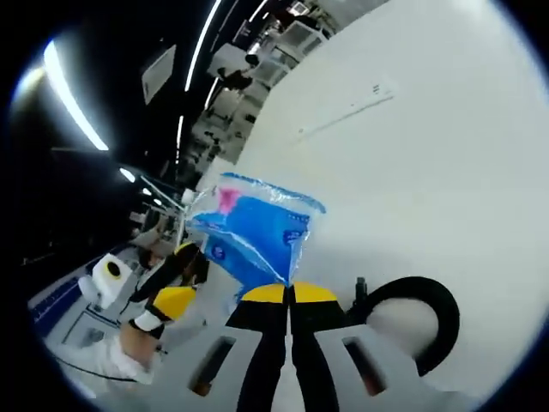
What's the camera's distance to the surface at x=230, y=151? 478 centimeters
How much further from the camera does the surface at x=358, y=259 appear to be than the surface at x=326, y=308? 10 centimeters
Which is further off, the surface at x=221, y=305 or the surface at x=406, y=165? The surface at x=221, y=305
